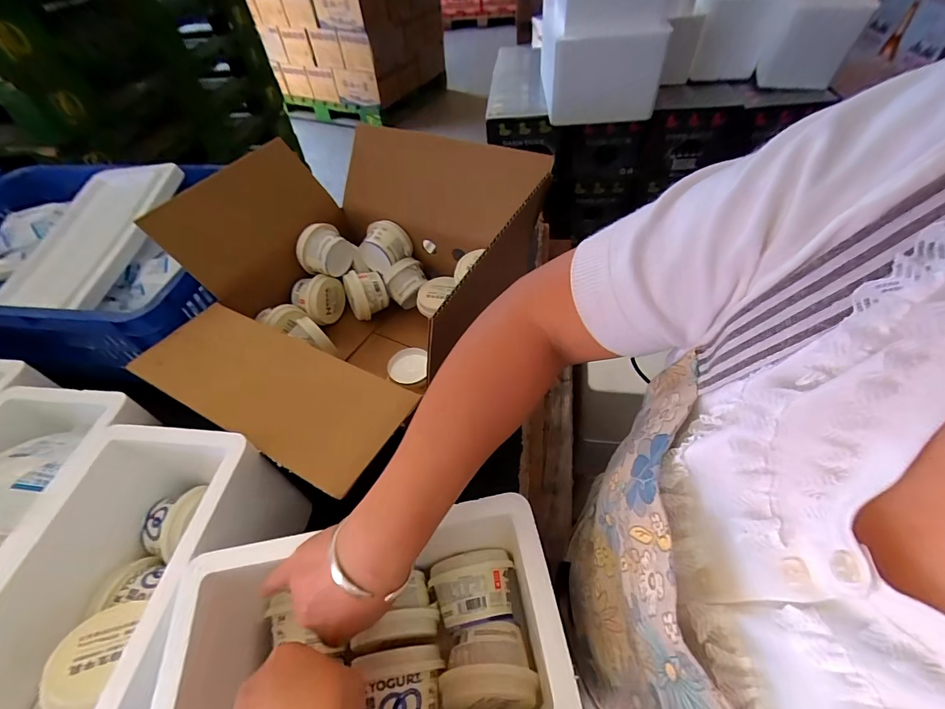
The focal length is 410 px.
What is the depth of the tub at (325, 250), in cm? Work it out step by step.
Edge pixels: (295, 248), (355, 248)
True size ≈ 10.1 cm
Apparent size = 355 - 295 = 60 px
Distance from the camera = focal length × true size / apparent size = 410 × 10.1 / 60 = 69.0 cm
